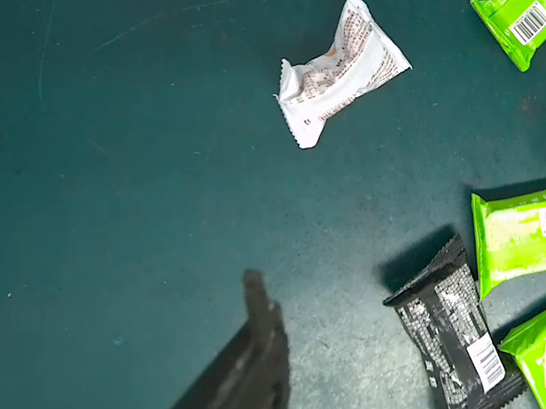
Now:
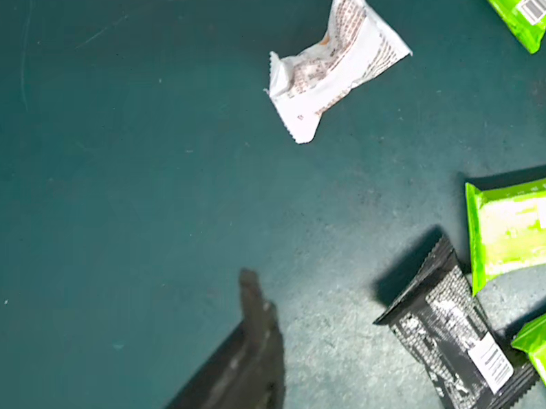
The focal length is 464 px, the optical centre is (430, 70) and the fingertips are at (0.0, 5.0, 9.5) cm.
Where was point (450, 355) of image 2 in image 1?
[450, 346]
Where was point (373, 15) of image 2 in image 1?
[377, 29]
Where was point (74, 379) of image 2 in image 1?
[73, 375]
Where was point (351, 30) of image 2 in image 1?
[358, 42]
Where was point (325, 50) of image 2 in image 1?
[331, 60]
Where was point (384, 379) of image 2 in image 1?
[375, 380]
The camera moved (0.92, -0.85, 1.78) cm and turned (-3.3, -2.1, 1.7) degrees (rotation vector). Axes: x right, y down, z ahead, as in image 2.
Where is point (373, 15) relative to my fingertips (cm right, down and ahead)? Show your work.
Match in image 1: (377, 29)
Lens distortion: small, but non-square pixels can throw off triangulation
Depth ≈ 24.0 cm
Right of the camera ≈ -3.0 cm
Down from the camera ≈ -2.7 cm
Offset = (right, down, depth) − fingertips = (-3.0, -2.7, 24.0) − (0.0, 5.0, 9.5) = (-3.0, -7.7, 14.5) cm
If I closed now, would that point be between the fingertips? no
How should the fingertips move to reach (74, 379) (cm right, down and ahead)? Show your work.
Match in image 1: (73, 375)
Lens distortion: small
With the camera's turn undone = (73, 375) rotated by (3.3, 2.1, -1.7) degrees = (119, 340)
Shift in x = 119 − 74 = 45 px
Pixels from centre = 119 − 430 = -311 px
Depth = (focal length × move right − pixels from centre × move ahead) / shift = (464 × 0.92 − (-311) × 1.78) / 45 = (426.88 − (-553.58)) / 45 = 980.46 / 45 = 21.8 cm
Right of the camera ≈ -16.8 cm
Down from the camera ≈ 13.7 cm
Offset = (right, down, depth) − fingertips = (-16.8, 13.7, 21.8) − (0.0, 5.0, 9.5) = (-16.8, 8.7, 12.3) cm
If I closed now, would that point be between the fingertips? no
